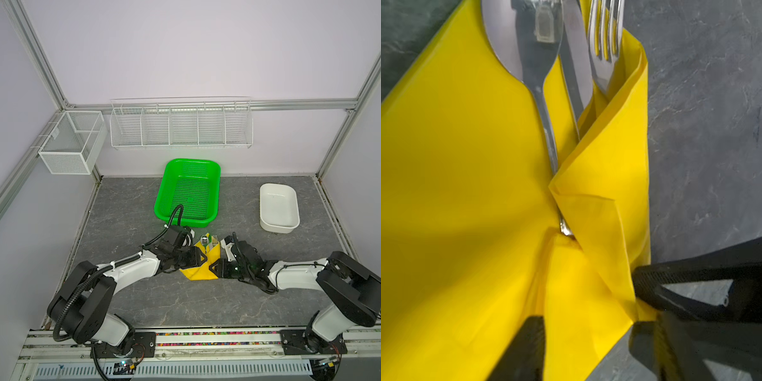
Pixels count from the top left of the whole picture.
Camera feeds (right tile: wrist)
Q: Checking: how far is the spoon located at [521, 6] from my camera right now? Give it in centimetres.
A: 10.7
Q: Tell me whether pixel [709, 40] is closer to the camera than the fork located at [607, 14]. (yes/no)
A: no
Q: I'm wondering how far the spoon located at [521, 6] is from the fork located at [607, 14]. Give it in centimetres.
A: 5.5
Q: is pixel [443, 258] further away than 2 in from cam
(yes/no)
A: yes
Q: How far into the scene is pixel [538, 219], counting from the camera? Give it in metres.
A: 0.135
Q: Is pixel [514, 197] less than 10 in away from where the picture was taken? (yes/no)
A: yes
